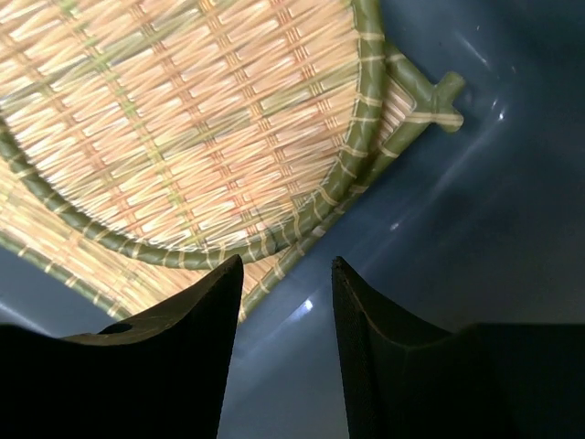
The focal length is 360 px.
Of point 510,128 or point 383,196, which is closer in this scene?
point 510,128

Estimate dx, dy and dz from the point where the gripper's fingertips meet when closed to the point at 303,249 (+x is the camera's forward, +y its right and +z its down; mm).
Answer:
(36, 8, -2)

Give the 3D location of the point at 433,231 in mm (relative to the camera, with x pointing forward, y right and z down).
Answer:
(168, 63, 7)

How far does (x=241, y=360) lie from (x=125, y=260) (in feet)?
0.31

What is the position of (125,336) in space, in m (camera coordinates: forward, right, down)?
(0.067, -0.033, 0.022)

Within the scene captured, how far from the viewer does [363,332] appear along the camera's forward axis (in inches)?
2.94

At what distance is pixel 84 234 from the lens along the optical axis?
18.9cm

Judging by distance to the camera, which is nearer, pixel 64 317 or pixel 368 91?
pixel 368 91

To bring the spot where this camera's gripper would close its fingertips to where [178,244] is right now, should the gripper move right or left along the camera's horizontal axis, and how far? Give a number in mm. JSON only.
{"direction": "left", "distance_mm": 58}

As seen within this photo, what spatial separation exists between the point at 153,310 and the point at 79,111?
11.9 centimetres

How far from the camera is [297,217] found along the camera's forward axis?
0.17 m

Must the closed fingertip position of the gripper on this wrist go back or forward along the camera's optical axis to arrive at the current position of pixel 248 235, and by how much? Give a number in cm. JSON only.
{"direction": "forward", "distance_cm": 3.0}

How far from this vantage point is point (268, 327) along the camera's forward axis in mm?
218

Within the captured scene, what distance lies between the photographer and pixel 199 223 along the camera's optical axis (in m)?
0.18

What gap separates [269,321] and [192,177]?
10.0 cm

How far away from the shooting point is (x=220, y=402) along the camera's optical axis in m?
0.11

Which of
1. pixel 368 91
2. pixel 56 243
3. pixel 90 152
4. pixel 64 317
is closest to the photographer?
pixel 368 91

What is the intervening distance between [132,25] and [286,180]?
90mm

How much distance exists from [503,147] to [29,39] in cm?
20.6

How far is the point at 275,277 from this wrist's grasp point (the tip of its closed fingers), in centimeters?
4.9

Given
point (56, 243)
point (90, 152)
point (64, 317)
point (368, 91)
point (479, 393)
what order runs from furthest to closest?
1. point (64, 317)
2. point (56, 243)
3. point (90, 152)
4. point (368, 91)
5. point (479, 393)

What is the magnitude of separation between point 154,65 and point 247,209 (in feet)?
0.24

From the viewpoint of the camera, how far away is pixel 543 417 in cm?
2.9

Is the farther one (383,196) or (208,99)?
(383,196)

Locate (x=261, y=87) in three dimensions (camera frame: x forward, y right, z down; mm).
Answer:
(153, -17, -55)

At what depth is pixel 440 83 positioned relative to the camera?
0.492 ft

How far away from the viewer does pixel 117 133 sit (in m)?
0.16
